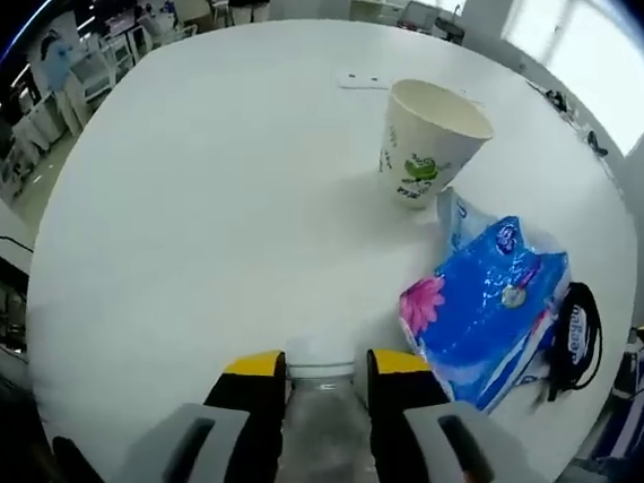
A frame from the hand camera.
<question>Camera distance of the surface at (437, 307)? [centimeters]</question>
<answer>11.0 centimeters or so.</answer>
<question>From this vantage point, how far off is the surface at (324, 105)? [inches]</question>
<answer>I'd say 9.4 inches.</answer>
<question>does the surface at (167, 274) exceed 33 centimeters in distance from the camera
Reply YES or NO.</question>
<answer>NO</answer>
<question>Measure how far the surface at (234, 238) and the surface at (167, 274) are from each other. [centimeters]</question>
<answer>~5.6 centimeters</answer>
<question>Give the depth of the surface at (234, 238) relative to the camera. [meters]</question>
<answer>Depth: 0.157 meters.</answer>
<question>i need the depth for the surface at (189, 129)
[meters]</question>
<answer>Somewhere near 0.212 meters.</answer>
